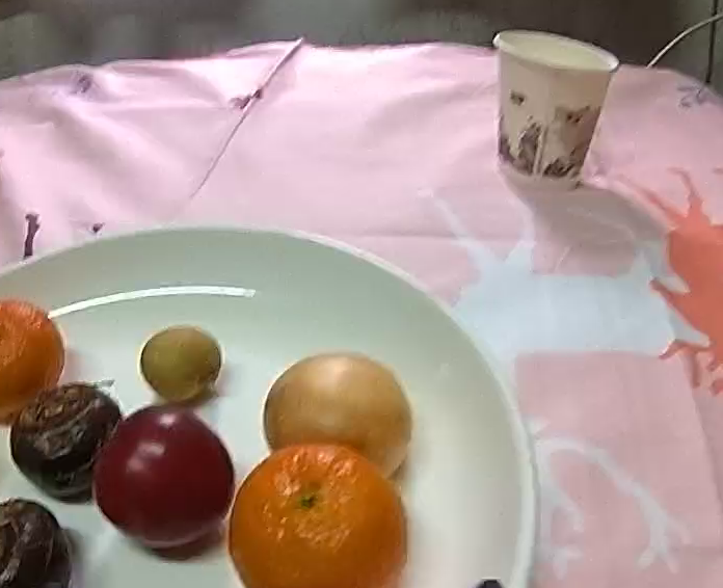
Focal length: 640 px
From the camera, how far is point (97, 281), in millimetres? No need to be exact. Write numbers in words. Two hundred sixty-one millimetres.
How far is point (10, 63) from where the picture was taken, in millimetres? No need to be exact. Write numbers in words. One thousand seventy-eight millimetres.
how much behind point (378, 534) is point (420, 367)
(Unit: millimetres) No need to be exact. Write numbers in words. Seventy-four millimetres.
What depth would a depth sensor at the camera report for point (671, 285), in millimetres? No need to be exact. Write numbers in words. Two hundred eighty-one millimetres.
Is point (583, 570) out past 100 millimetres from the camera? Yes.
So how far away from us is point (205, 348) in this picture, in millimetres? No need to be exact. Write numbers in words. Two hundred eighteen millimetres.
